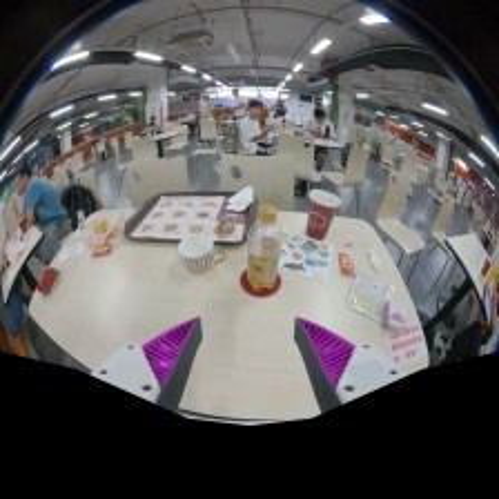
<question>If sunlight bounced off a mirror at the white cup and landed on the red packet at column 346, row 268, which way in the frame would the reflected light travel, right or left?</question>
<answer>right</answer>
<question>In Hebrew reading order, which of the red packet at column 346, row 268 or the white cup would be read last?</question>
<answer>the white cup</answer>
